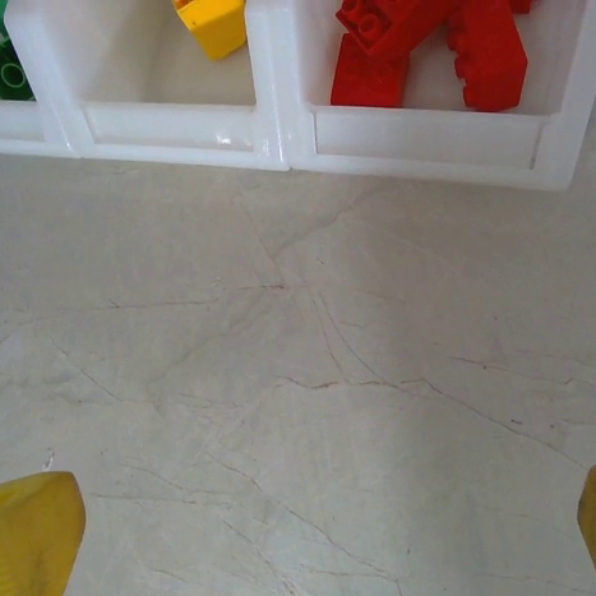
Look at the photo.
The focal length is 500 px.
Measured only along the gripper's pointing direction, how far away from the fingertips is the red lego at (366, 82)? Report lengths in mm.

Around 188mm forward.

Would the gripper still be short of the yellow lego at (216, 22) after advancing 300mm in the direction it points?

no

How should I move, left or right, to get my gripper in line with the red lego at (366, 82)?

Going by the photo, right.

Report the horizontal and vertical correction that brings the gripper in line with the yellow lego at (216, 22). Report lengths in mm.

Slide 58mm left and 92mm up.

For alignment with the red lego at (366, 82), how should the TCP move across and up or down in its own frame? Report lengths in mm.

Move the gripper 19mm right and 64mm up.

